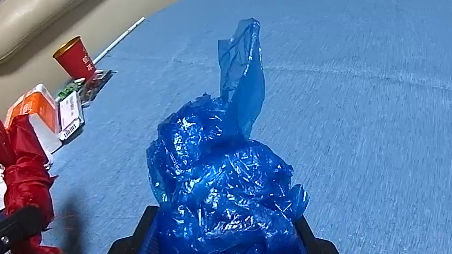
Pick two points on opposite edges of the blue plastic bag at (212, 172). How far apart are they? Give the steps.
Real size: about 5.4 cm
Edges: (152, 189), (275, 155)
Apparent size = sqrt((275 - 152)^2 + (189 - 155)^2) = 128 px
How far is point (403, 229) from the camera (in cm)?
16.4
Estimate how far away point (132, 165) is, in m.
0.309
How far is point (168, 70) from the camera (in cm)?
44.1
